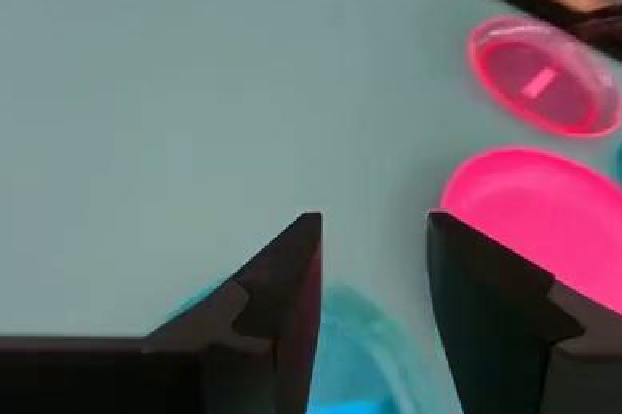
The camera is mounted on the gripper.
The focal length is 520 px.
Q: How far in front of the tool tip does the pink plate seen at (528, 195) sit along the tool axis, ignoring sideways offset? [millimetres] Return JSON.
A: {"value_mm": 256}
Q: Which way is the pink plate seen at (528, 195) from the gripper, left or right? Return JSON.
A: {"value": "right"}
